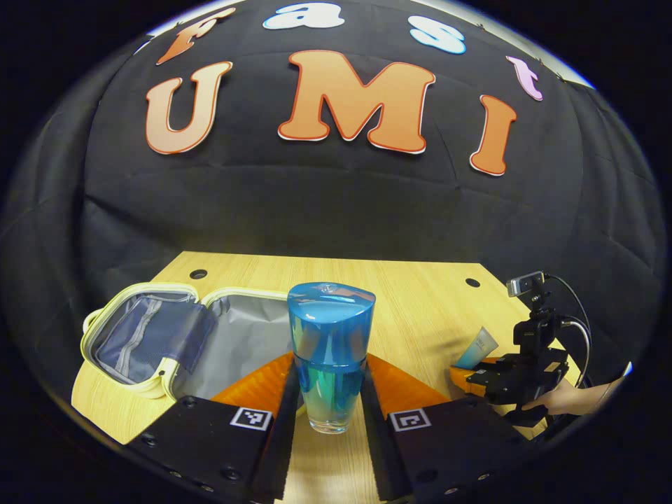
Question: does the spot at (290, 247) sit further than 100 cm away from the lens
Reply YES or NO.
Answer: NO

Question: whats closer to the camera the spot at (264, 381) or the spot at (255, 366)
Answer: spot at (264, 381)

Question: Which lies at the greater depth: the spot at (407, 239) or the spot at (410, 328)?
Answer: spot at (407, 239)

